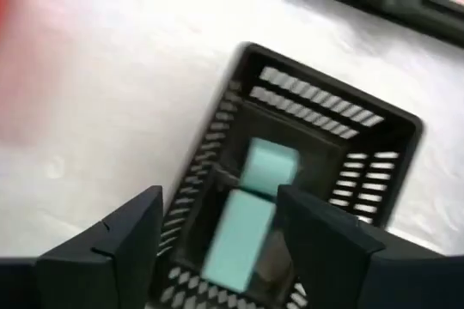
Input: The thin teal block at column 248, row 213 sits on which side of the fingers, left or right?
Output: right
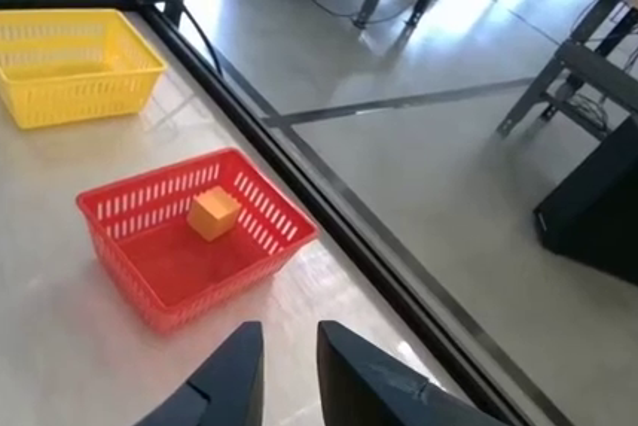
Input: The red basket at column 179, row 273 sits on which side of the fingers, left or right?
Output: left
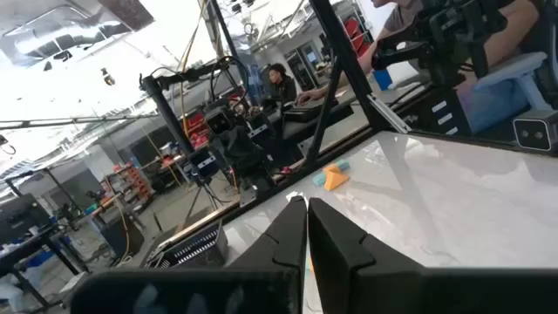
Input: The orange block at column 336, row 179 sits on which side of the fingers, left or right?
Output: right
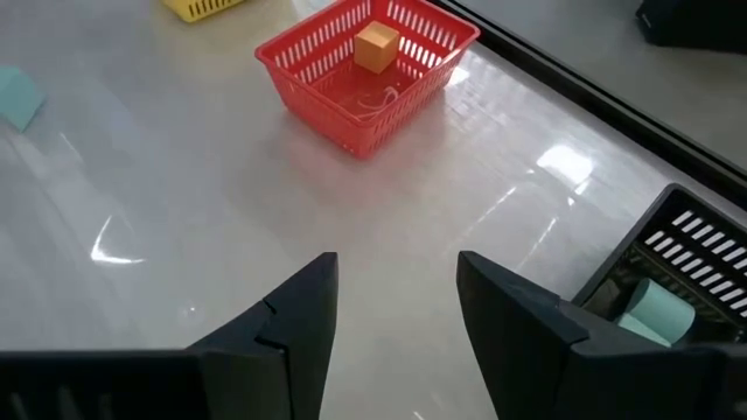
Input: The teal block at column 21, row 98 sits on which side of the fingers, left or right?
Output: left
